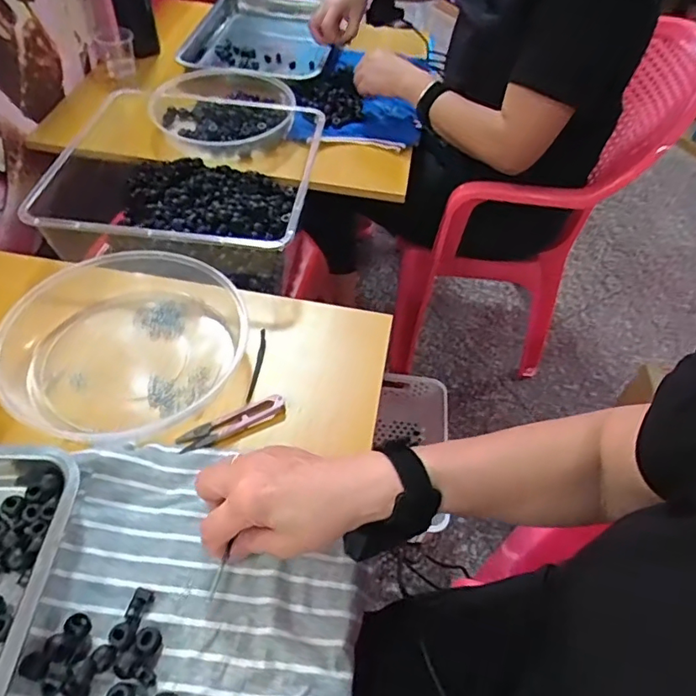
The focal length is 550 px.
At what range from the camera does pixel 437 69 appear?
1268 millimetres

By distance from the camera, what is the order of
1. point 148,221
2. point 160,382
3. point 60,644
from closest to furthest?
point 60,644 < point 160,382 < point 148,221

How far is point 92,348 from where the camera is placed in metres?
0.551

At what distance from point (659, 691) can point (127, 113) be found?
87.0 cm

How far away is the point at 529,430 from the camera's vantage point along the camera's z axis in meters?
0.423

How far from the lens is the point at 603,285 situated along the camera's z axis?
143.9cm

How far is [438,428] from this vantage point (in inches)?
43.83

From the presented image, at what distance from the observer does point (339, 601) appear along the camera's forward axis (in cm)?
41.4

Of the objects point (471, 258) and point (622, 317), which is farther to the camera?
point (622, 317)

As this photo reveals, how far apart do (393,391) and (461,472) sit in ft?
2.266

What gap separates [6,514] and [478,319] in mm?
1100

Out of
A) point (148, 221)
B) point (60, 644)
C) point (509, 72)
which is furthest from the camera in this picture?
point (509, 72)

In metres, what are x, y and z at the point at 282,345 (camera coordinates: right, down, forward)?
(-0.067, -0.003, 0.564)

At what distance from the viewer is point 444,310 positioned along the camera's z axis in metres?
1.342

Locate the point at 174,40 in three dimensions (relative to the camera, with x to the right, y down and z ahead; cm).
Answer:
(-40.3, -71.3, 127.3)

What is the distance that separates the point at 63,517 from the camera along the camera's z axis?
40.9 cm

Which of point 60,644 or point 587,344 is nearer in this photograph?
point 60,644

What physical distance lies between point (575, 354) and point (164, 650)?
114.2 cm

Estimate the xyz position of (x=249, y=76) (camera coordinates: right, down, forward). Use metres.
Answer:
(-0.165, -0.453, 0.917)

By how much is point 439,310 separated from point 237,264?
75.5 centimetres

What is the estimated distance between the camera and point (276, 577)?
0.420 metres

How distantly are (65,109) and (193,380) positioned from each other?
0.720m

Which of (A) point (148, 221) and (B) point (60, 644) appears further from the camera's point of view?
(A) point (148, 221)
